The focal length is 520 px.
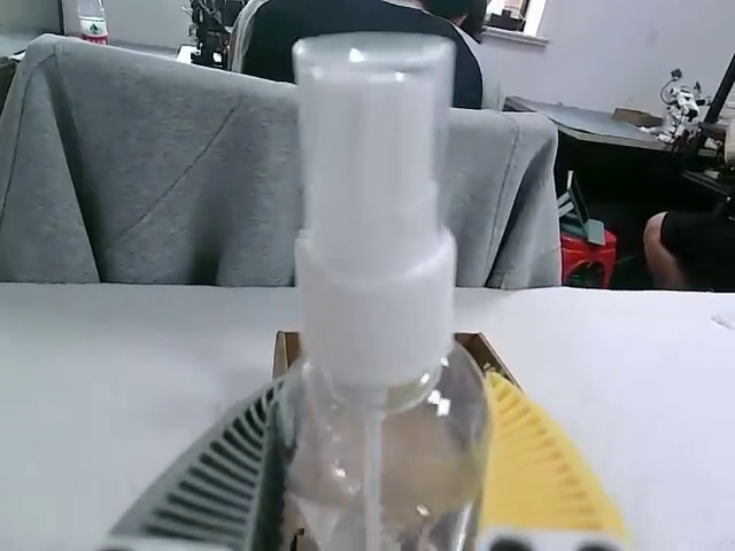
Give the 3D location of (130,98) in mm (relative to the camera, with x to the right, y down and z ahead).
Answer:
(-206, -159, 452)

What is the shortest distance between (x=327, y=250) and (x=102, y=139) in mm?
454

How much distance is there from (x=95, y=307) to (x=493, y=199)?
42.9cm

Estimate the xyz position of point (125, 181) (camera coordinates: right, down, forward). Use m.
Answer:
(-0.232, -0.096, 0.500)

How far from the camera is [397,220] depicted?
0.106 metres

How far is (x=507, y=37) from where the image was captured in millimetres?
2701

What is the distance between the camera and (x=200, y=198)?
0.515 meters

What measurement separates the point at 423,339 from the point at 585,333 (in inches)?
19.01

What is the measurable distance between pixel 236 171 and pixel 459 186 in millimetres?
248

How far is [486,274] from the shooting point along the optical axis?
2.093 ft

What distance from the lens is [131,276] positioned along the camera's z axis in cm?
54.3

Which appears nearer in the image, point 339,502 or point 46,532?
point 339,502

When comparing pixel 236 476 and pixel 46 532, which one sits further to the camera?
pixel 46 532

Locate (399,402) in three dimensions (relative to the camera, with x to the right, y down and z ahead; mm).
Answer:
(7, 27, 118)

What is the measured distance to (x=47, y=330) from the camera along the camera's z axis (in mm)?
434

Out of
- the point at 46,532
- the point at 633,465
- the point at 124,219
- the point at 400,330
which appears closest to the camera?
the point at 400,330

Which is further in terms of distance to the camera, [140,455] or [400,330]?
[140,455]

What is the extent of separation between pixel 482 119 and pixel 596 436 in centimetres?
33.3

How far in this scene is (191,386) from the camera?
394 millimetres

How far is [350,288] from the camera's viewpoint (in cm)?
11.0

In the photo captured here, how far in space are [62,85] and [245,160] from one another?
161mm

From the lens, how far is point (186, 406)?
0.374 meters

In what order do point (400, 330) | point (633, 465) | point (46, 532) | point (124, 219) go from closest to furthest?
point (400, 330) → point (46, 532) → point (633, 465) → point (124, 219)
